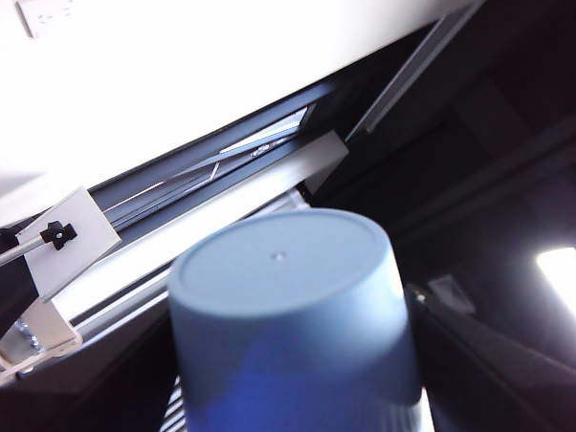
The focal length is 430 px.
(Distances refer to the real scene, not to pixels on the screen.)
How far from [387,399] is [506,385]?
2.6 cm

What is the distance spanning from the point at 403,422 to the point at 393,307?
1.03 inches

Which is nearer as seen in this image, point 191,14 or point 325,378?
point 325,378

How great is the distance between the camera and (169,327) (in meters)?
0.113

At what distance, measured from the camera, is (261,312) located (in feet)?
0.296

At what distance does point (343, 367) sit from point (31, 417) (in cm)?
5.6

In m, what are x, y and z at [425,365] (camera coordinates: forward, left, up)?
(0.115, -0.036, -0.040)

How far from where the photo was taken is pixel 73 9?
869mm

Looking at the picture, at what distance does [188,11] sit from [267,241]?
3.483ft

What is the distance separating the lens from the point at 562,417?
2.62 inches

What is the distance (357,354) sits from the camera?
0.304 feet

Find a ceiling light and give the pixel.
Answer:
(572,284)

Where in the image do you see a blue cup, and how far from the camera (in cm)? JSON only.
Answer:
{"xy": [285, 309], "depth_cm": 9.0}

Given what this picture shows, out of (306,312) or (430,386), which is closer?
(306,312)

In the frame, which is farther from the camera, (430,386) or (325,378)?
(430,386)

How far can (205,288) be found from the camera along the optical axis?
3.94 inches

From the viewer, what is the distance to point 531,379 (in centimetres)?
7.9

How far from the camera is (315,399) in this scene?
0.091 m

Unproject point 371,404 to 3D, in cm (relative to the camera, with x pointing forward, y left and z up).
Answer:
(9.5, -1.8, -4.1)
